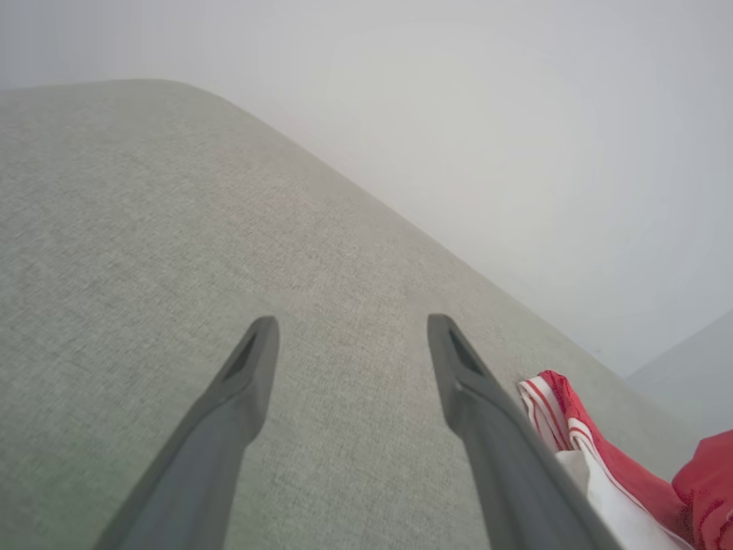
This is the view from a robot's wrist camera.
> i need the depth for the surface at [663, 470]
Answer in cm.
36.6
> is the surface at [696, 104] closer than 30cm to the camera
no
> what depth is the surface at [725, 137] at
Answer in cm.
57.4
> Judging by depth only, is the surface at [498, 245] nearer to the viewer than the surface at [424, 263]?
no
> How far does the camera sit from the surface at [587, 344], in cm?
78.5
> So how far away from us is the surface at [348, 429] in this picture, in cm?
20.4
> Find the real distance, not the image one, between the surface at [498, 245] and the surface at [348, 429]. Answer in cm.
59.6
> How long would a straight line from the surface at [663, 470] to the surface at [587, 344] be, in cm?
45.4
